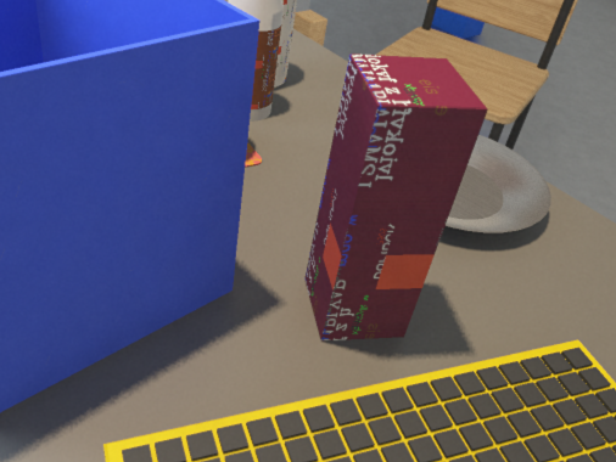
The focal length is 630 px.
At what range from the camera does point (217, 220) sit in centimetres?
43.4

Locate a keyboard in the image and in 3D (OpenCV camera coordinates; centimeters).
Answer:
(414, 451), at (6.6, 13.7, 39.4)

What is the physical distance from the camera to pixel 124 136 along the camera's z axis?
0.34 metres

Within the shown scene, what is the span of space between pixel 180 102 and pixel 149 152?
0.110 feet

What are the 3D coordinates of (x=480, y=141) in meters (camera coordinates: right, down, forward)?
(0.191, -0.100, 0.709)

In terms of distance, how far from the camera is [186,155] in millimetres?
378

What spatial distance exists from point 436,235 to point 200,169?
0.16 m

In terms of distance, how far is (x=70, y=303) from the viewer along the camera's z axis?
376 millimetres

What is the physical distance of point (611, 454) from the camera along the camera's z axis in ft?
1.36

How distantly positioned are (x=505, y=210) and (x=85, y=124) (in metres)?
0.44

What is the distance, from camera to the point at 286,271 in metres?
0.53

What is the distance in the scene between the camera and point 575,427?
427mm

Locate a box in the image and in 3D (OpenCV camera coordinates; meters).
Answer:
[387,191], at (0.049, -0.024, 0.390)

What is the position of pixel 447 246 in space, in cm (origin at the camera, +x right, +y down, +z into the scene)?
(12.8, 1.4, 58.5)

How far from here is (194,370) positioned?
435 mm

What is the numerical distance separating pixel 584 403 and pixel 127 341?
321 mm
